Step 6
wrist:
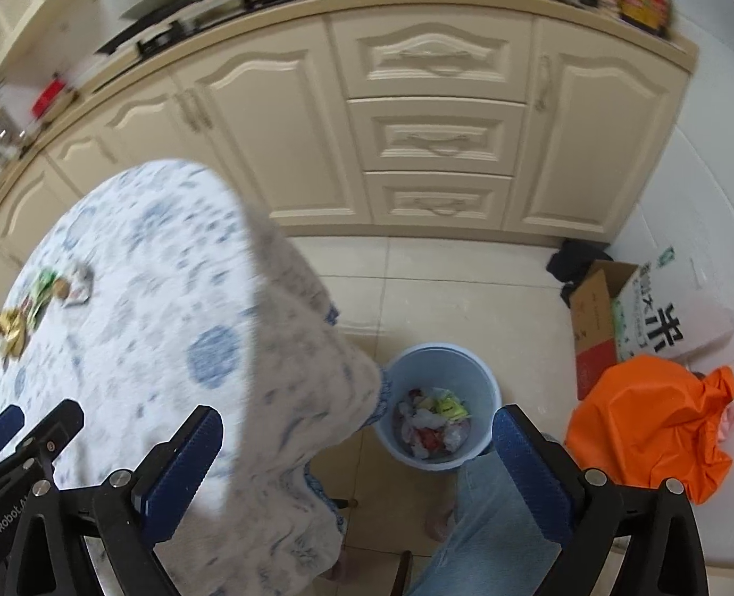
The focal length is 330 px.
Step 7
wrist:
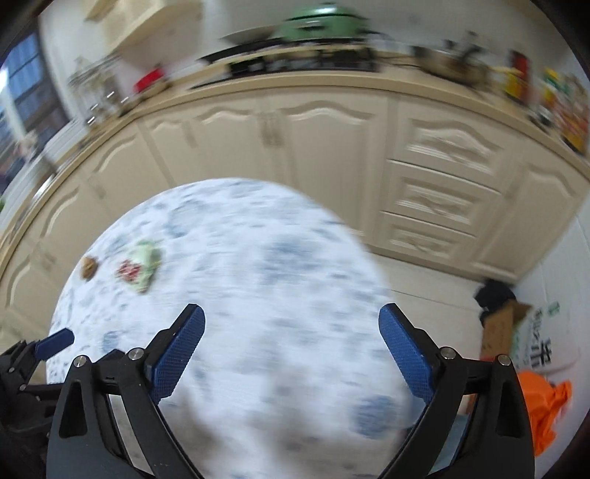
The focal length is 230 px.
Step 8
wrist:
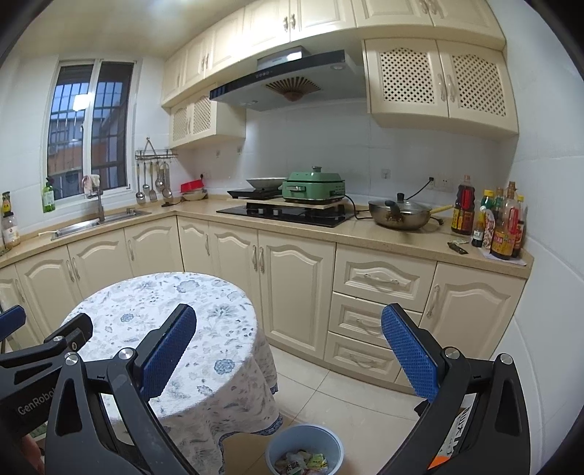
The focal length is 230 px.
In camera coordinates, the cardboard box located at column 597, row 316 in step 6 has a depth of 69.8 centimeters.
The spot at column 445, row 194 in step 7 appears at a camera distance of 60.4 centimeters.
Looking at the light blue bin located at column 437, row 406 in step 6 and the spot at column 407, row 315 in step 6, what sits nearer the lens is the light blue bin located at column 437, row 406 in step 6.
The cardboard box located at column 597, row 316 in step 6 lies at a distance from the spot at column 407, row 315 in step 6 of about 54.4 centimeters.
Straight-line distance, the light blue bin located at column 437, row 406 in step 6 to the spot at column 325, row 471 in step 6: 33.6 centimeters.
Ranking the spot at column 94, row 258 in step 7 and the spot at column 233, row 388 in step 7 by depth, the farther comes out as the spot at column 94, row 258 in step 7.
